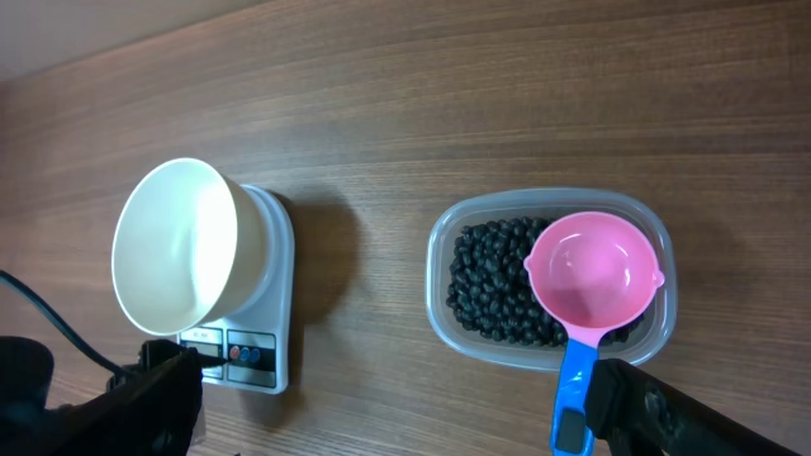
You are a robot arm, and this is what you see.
[request] If the image were cropped to keep only x >= width / 2, would the part of the white scale at (243, 337) be cut out?
[reply] Yes
[request] In a list sorted by increasing x-coordinate, would an object exactly at the image centre come after or before the white scale at (243, 337)?
[reply] After
[request] Turned upside down by a half turn, would the image show the bowl at (550, 203) in its left half?
[reply] Yes
